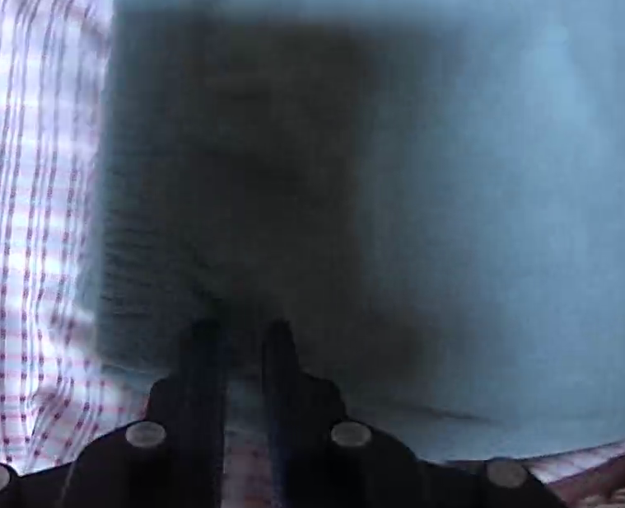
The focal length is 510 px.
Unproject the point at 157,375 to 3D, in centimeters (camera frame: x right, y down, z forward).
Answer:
(-3.6, 3.0, 11.5)

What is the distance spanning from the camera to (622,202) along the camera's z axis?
0.516 feet

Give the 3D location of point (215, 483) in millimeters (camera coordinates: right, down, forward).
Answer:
(-14, 37, 74)

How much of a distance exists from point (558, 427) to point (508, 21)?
13.2cm

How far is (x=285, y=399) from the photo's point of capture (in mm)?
92

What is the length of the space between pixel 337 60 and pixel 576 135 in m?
0.088

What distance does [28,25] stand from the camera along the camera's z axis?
0.133 meters

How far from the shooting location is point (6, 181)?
0.131m

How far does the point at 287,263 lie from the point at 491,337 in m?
0.063

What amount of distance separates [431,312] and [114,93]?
104 mm

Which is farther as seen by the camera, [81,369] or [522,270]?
[522,270]

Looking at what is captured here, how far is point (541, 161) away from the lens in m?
0.151

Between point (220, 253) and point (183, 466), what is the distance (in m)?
0.060

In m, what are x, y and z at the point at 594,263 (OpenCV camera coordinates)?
(0.096, 0.005, 0.151)

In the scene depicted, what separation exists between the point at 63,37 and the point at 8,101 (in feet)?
0.089

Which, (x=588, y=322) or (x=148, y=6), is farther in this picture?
(x=588, y=322)

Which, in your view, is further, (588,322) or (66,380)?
(588,322)

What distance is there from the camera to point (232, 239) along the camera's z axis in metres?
0.125

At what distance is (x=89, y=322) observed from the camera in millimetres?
130

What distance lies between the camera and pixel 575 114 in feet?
0.510

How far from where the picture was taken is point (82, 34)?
13.7 centimetres
